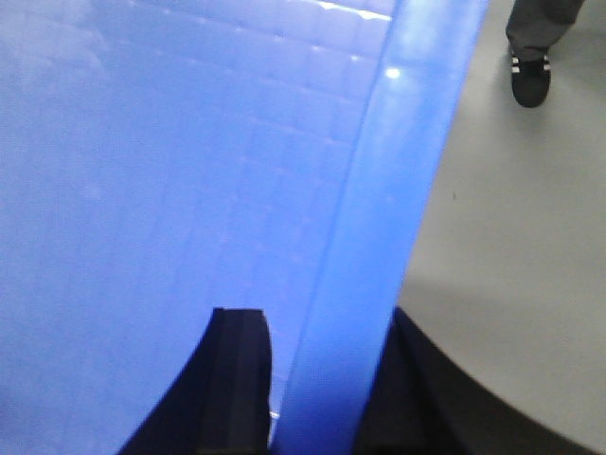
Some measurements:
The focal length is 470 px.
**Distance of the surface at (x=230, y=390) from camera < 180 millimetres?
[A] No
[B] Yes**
B

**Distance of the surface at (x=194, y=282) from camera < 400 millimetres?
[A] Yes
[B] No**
A

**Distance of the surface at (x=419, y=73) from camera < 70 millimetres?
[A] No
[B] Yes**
A

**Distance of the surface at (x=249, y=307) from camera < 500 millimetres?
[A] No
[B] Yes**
B

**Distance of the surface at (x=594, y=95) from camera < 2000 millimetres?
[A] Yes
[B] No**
A

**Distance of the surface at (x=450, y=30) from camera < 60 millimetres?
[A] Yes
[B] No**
B

